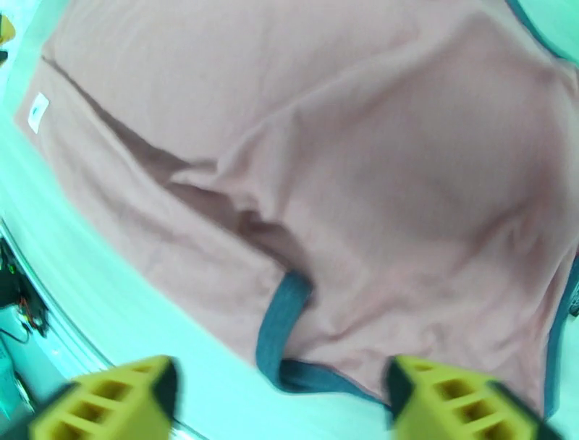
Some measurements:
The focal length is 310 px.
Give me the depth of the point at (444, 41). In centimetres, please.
13.6 cm
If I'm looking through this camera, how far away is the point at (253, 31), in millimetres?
169 mm
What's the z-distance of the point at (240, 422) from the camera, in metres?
0.217 m
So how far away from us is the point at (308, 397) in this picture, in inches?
7.6 in
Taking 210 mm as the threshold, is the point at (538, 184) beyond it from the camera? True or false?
false
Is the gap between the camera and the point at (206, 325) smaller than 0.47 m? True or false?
true
